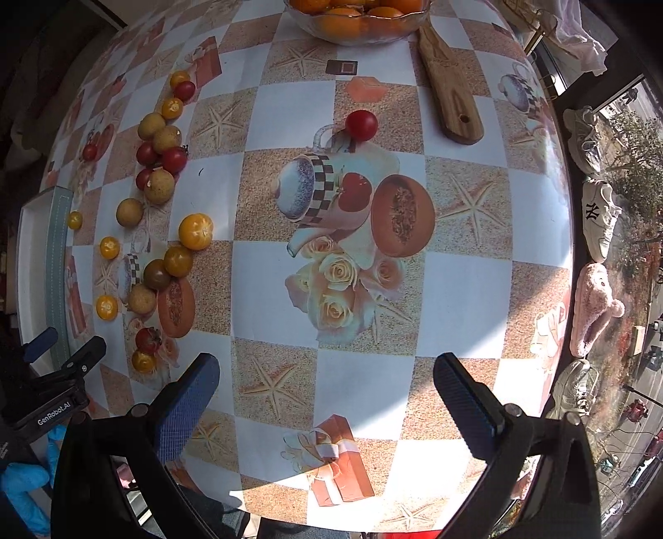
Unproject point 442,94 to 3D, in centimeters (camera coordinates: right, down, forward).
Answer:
(8.5, -13.6, 13.2)

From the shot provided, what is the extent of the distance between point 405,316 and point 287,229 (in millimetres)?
92

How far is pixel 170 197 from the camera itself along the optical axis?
0.17 m

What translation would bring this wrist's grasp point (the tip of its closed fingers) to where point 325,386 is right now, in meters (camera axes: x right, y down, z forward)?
(-0.001, 0.032, 0.031)

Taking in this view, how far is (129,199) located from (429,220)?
0.753 ft

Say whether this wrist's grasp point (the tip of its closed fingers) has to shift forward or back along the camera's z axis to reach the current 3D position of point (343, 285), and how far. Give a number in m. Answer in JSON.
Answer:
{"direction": "forward", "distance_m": 0.027}

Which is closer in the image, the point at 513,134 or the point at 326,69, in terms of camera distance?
the point at 513,134

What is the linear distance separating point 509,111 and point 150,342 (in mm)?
336

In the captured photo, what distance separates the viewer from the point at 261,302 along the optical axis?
16.4cm

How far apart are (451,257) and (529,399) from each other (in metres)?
0.13

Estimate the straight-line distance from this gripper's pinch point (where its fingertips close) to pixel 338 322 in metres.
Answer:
0.03

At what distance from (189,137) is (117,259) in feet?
0.43

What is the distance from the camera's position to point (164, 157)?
0.502 feet

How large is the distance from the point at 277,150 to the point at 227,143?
45 millimetres

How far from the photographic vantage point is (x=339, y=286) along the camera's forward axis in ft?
0.51

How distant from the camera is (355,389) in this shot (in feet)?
0.52

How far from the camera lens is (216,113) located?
6.45 inches

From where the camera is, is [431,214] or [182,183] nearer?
[431,214]

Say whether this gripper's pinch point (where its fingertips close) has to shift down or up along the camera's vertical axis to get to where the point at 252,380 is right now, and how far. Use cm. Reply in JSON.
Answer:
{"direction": "down", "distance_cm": 3.3}

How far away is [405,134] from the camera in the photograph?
0.15m

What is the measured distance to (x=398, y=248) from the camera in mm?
151

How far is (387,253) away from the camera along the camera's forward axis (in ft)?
0.50

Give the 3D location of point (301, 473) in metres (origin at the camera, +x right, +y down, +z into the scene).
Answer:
(-0.019, 0.154, 0.164)

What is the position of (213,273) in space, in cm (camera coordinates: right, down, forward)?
(-7.9, -0.7, 16.8)
